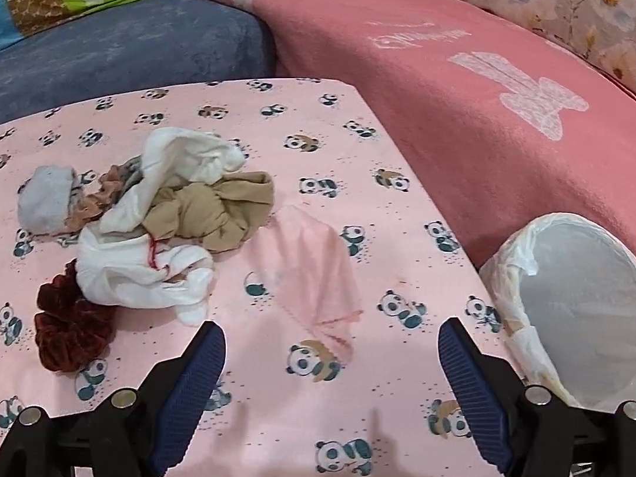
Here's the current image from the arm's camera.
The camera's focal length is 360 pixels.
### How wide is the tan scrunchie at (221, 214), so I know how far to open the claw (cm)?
5.1cm.

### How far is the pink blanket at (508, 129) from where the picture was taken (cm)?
40.7cm.

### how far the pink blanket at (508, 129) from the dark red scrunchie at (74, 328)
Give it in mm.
487mm.

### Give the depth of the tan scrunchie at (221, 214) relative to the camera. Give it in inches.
9.9in.

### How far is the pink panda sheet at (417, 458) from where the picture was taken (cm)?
18.9cm.

